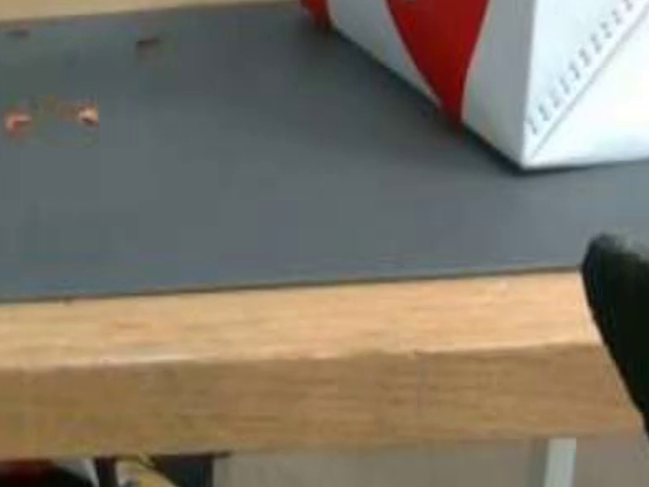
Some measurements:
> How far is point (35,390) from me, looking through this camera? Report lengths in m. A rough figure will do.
0.20 m
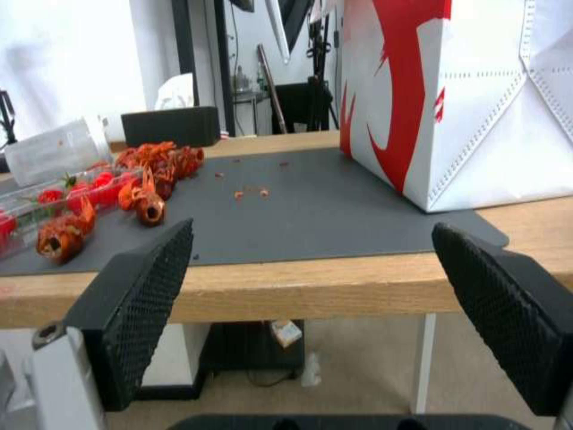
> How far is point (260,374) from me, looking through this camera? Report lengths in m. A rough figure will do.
1.18 m
